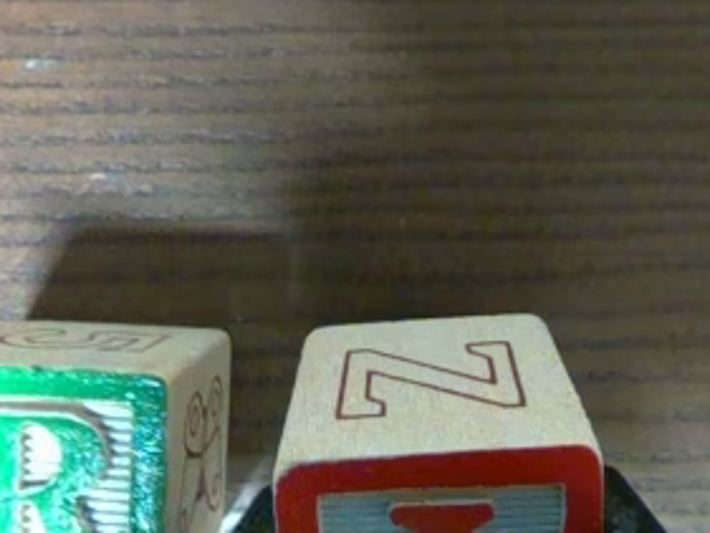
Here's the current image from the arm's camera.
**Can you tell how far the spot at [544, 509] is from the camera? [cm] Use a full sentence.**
The range from the camera to the spot at [544, 509] is 7.4 cm.

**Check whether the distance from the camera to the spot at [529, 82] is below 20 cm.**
Yes

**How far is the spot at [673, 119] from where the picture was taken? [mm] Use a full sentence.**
The spot at [673, 119] is at a depth of 112 mm.

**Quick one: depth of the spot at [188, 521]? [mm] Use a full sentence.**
The depth of the spot at [188, 521] is 98 mm.

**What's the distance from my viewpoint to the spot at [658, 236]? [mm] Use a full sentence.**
The distance from the camera to the spot at [658, 236] is 113 mm.

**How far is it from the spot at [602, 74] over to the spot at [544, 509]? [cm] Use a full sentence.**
distance from the spot at [602, 74] to the spot at [544, 509] is roughly 6.5 cm

